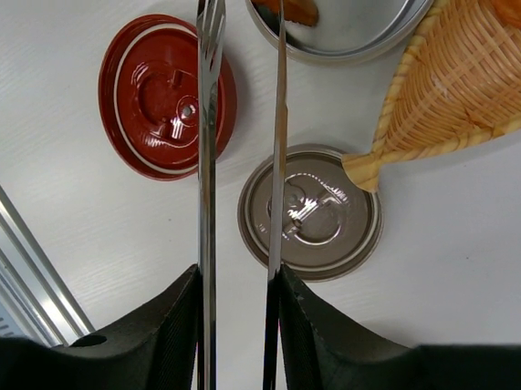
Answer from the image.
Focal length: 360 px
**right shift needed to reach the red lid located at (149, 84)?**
no

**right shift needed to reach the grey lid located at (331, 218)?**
yes

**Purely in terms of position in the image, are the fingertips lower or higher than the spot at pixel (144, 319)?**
higher

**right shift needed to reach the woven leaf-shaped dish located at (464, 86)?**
yes

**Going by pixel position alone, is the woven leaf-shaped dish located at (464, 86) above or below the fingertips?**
above

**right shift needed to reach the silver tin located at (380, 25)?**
yes

